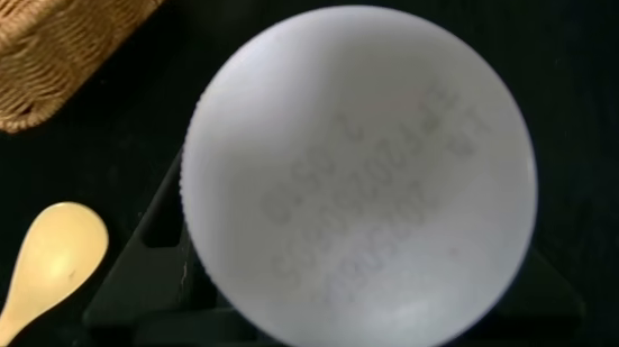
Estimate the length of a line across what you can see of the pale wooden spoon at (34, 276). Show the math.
Physical size: about 3.2 cm
Endpoints: (14, 267), (71, 295)
Size in the image = sqrt((71 - 14)^2 + (295 - 267)^2) = 64 px
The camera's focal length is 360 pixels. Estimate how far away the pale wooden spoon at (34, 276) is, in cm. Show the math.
Depth = focal length * physical size / size in the image = 360 * 3.2 / 64 = 18.0 cm
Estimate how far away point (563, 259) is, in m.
0.244
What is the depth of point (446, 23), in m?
0.293
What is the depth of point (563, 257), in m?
0.244
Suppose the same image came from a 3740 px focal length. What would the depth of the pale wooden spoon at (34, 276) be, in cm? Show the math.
Depth = focal length * physical size / size in the image = 3740 * 3.2 / 64 = 187.0 cm
